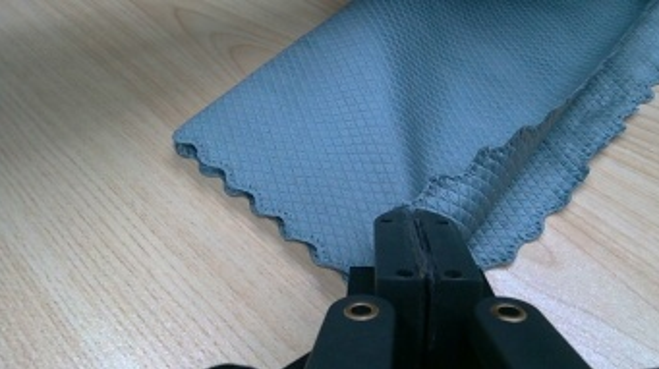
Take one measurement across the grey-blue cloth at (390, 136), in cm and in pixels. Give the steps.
Physical size ≈ 15.1 cm
Edge pixels: (174, 136), (613, 136)
Apparent size = 613 - 174 = 439 px
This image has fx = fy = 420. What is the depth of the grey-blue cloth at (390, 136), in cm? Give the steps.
Distance from the camera = focal length * physical size / apparent size = 420 * 15.1 / 439 = 14.4 cm
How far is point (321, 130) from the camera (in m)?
0.135
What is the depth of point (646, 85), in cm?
15.9
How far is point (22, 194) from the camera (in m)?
0.138
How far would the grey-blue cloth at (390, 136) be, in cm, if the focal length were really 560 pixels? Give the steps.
Distance from the camera = focal length * physical size / apparent size = 560 * 15.1 / 439 = 19.3 cm
